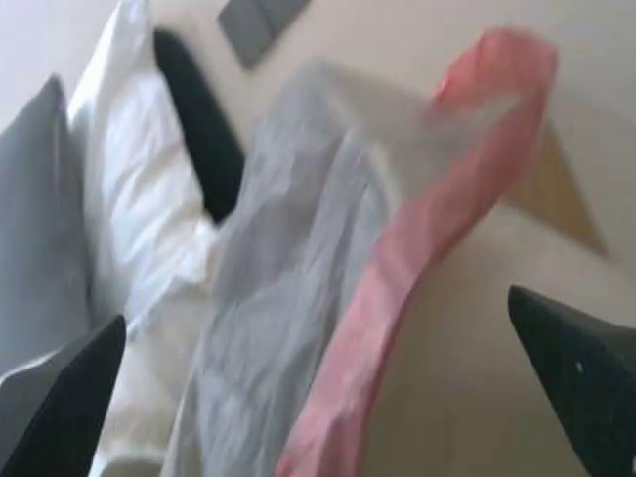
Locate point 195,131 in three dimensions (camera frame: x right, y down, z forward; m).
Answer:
(-0.235, -0.153, 0.908)

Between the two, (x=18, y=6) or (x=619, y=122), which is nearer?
(x=619, y=122)

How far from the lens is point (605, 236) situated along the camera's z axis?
0.72 meters

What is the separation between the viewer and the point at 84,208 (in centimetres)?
82.1

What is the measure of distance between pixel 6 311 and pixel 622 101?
2.980ft

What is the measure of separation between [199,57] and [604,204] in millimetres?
706

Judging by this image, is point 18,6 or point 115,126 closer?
point 115,126

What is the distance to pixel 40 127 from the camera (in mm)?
756

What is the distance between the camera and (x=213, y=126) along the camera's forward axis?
3.046 feet

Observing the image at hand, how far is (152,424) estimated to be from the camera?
1.637ft

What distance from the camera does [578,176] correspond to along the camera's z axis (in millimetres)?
712

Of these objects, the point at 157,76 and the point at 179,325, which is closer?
the point at 179,325

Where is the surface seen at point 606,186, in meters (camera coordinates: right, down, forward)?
(0.403, -0.054, 0.701)

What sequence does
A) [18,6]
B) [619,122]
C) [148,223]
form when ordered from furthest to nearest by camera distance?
1. [18,6]
2. [148,223]
3. [619,122]

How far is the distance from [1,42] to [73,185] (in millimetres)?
549

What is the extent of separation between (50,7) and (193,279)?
24.61 inches

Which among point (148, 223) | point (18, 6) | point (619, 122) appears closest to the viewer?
point (619, 122)

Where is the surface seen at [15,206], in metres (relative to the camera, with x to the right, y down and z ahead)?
(-0.478, -0.038, 0.716)

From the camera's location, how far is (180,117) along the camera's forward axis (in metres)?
0.89

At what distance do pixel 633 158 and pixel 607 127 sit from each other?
4.7 centimetres

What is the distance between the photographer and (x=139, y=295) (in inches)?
31.24

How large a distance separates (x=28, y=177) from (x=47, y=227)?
2.64 inches

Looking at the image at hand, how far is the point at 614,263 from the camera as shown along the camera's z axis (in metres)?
0.73
